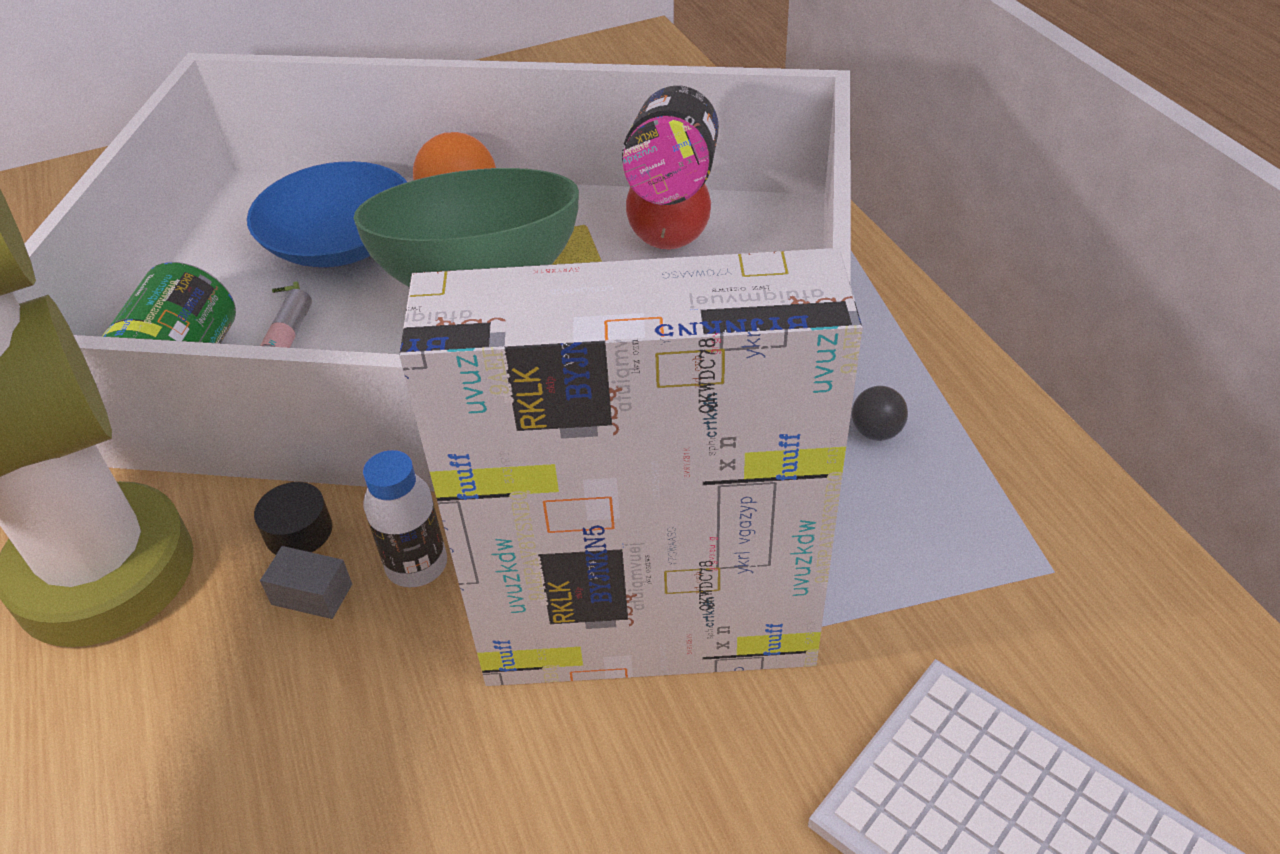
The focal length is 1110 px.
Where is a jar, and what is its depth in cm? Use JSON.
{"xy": [671, 145], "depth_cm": 78.5}
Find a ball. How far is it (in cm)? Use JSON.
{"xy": [879, 413], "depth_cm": 77.8}
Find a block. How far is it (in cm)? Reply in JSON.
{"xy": [306, 582], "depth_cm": 70.4}
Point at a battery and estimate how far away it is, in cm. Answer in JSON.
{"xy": [288, 319], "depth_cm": 89.5}
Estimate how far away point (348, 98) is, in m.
1.015
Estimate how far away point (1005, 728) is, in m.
0.624
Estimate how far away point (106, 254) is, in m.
0.894
